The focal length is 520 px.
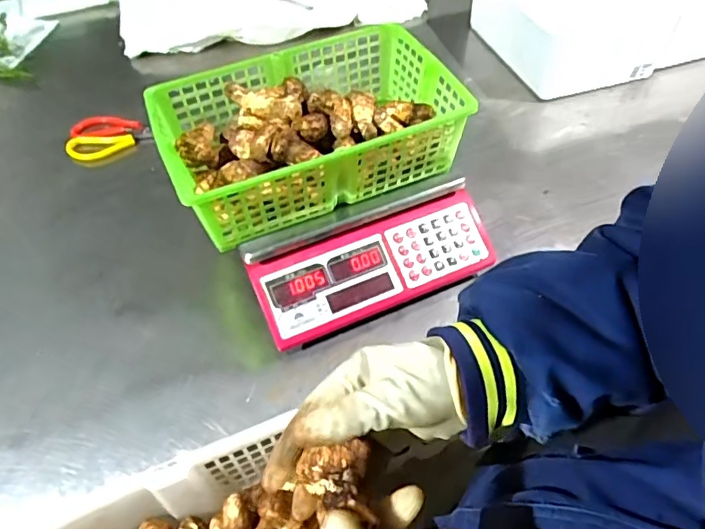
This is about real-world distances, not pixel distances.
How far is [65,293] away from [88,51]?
69.5 centimetres

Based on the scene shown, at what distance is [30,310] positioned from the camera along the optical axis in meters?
0.666

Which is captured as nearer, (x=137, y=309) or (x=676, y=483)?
(x=676, y=483)

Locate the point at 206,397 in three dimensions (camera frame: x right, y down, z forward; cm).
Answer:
(-16.9, 15.3, 60.4)

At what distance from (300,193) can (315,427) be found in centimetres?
32.8

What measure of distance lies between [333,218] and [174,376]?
10.44 inches

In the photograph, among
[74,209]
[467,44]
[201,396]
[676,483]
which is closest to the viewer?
[676,483]

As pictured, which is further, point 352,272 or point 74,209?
point 74,209

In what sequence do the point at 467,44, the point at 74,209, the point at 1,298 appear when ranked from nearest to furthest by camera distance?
the point at 1,298 < the point at 74,209 < the point at 467,44

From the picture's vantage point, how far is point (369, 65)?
0.717 m

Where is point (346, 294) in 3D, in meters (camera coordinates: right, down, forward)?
(-0.007, 0.036, 0.628)

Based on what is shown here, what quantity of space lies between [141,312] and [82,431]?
0.493 ft

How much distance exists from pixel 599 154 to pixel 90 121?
0.830 metres

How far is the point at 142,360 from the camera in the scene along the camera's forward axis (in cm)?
62.4

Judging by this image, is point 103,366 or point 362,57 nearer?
point 103,366

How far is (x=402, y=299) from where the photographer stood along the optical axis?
25.32 inches

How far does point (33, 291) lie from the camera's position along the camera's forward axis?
68.1 cm

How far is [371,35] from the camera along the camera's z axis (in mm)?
693

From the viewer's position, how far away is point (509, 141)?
861 millimetres

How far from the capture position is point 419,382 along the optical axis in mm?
308

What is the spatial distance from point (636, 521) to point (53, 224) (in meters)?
0.798

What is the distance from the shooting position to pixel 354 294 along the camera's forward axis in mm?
630

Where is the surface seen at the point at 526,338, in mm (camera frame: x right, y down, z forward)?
(102, 43, 305)
